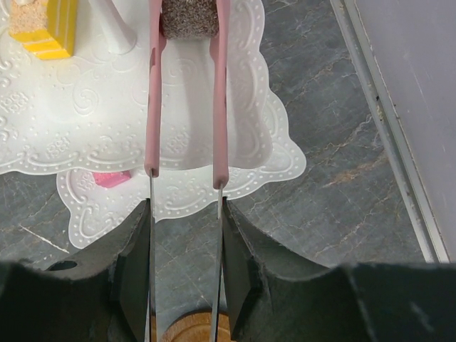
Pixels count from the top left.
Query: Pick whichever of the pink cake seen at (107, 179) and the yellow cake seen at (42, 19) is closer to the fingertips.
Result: The yellow cake.
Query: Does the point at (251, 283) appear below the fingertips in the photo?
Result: Yes.
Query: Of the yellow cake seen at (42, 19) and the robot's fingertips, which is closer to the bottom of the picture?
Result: The robot's fingertips.
